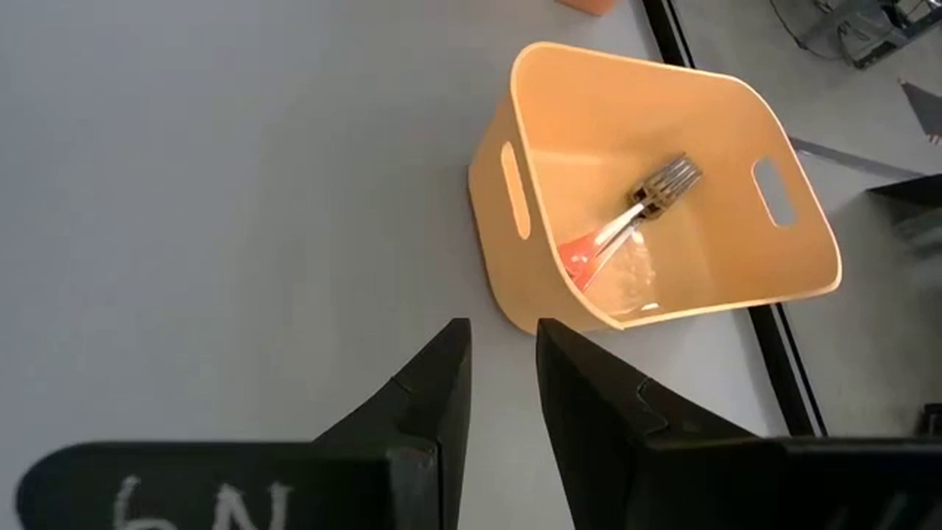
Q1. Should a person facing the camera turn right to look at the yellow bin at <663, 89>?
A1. No.

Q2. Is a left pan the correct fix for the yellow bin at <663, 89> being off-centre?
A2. No.

